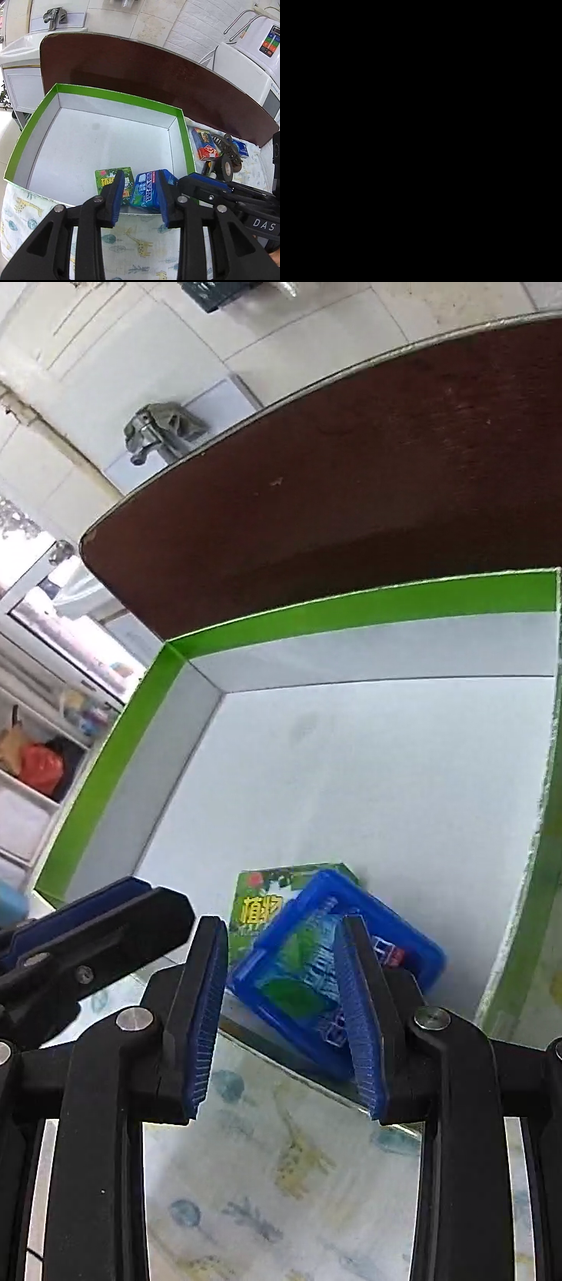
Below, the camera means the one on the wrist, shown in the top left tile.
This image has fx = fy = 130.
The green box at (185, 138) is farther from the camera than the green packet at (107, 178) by 4 centimetres.
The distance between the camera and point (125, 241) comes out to 15 centimetres.
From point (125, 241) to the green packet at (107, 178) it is 10 centimetres.
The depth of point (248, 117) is 30 centimetres.
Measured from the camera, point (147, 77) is 24 centimetres away.
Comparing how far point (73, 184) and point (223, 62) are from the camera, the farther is point (223, 62).
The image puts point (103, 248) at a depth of 14 centimetres.
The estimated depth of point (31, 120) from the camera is 16 centimetres.
